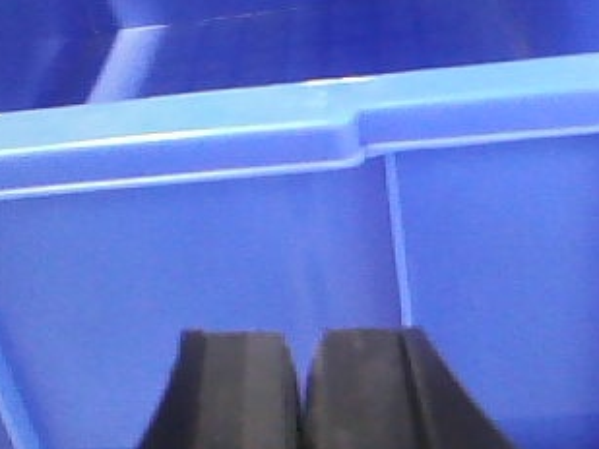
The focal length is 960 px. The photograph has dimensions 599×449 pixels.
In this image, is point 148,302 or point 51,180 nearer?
point 51,180

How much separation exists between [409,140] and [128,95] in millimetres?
421

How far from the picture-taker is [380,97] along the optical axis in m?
0.25

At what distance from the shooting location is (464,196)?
0.27m

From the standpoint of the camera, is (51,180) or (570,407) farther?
(570,407)

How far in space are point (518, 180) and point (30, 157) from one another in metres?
0.13

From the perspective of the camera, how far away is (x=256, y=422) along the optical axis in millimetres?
94

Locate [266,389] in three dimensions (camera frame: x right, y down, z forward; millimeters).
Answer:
(-3, 17, 99)

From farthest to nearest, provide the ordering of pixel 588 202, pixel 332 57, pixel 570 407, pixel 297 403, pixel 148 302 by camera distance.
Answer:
pixel 332 57
pixel 570 407
pixel 148 302
pixel 588 202
pixel 297 403

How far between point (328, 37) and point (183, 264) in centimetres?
41.0

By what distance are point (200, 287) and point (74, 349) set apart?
5.1cm

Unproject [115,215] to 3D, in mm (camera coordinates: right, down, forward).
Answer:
(-53, -3, 277)

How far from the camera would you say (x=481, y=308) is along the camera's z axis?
29.9 cm

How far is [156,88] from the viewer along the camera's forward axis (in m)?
0.65

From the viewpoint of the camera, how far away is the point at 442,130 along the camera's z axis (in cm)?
24.8

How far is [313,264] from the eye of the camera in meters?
0.29

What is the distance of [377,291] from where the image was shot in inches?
11.52

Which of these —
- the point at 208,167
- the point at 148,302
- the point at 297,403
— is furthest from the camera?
the point at 148,302

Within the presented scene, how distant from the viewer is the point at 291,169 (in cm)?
25.0

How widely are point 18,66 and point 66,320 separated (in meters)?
0.32

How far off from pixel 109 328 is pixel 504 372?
127 millimetres

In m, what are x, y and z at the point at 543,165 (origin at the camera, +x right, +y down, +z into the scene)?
(0.067, -0.016, 0.264)

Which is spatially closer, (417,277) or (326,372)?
(326,372)
